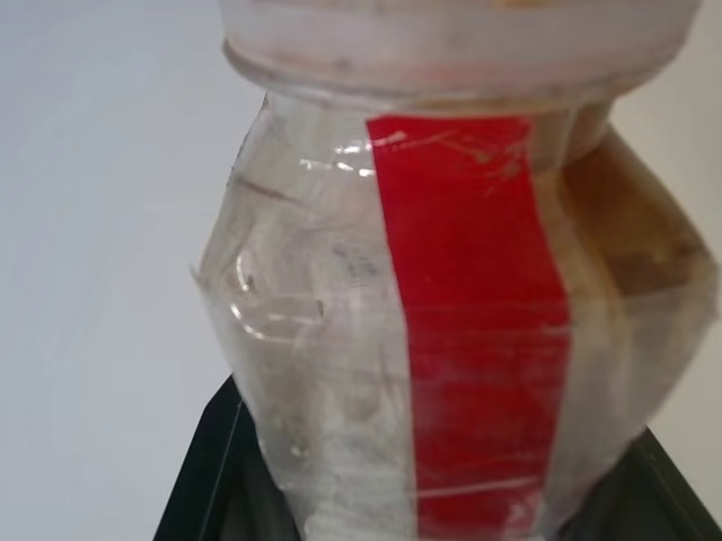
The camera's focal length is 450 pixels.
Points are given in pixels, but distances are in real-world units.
**How much is the distance from the point at column 187, row 471 to the point at column 645, row 432?**
I get 0.071 m.

**The point at column 644, row 452 is how far from the camera?**
Roughly 0.068 m from the viewpoint.

**How far off is the point at column 228, row 423 from whoever took this picture?**
It's roughly 0.067 m from the lens.

**Check whether the distance from the camera to the point at column 183, row 488 is below 0.043 m.**
no

**How far is the point at column 228, row 423 from the point at column 208, row 476?**
Just about 0.008 m.

